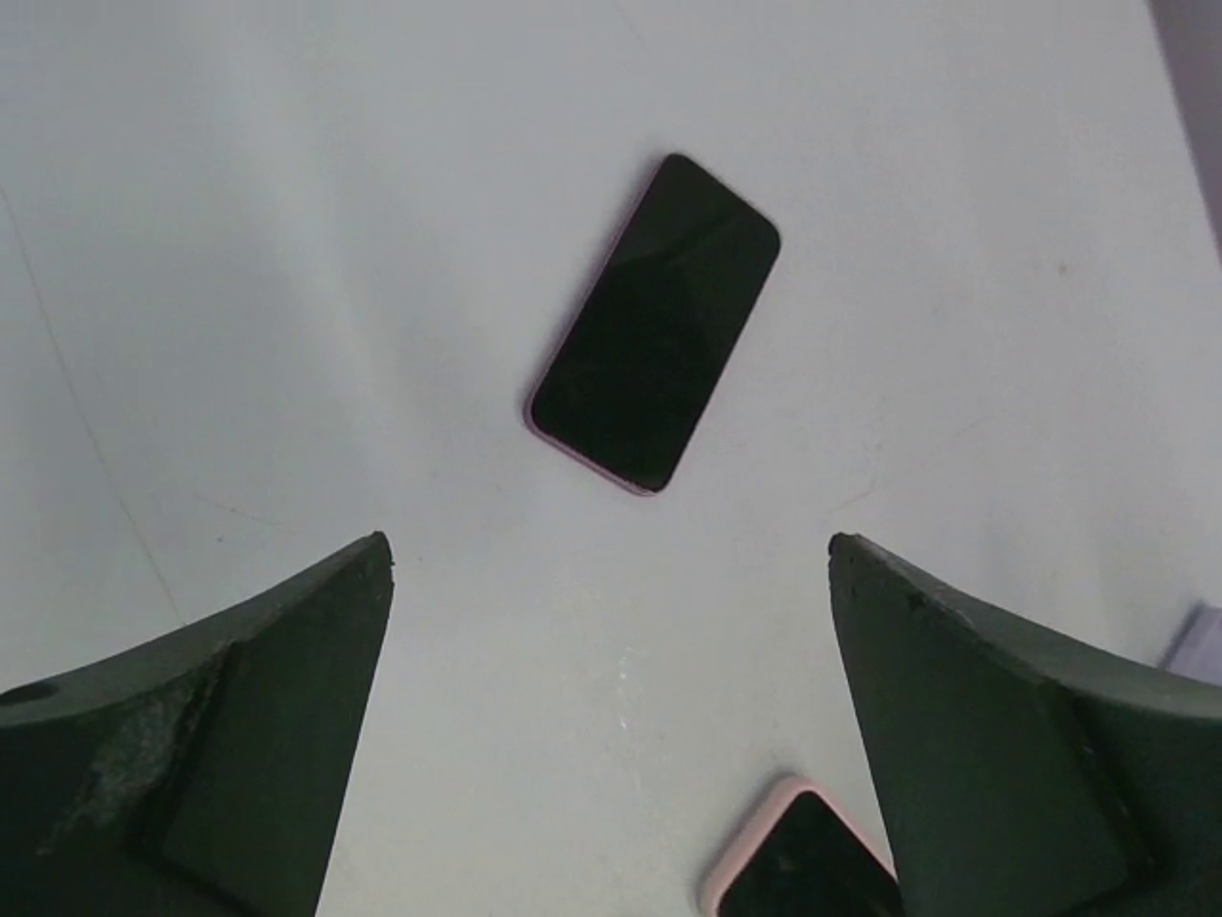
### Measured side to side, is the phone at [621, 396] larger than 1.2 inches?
Yes.

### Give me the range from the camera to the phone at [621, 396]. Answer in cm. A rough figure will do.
Looks like 32 centimeters.

